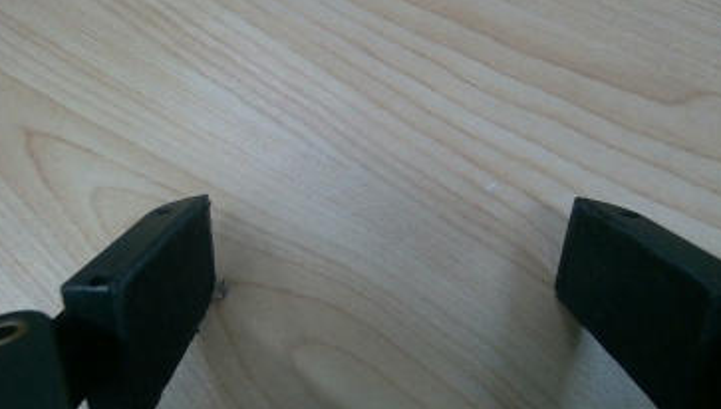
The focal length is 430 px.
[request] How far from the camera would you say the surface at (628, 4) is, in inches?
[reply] About 5.9 in
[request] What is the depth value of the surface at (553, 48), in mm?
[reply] About 140 mm
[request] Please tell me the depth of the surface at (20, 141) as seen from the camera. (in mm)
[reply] About 118 mm
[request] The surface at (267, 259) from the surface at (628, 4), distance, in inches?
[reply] About 5.8 in
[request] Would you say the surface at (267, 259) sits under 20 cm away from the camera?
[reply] Yes
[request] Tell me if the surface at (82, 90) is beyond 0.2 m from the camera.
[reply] No
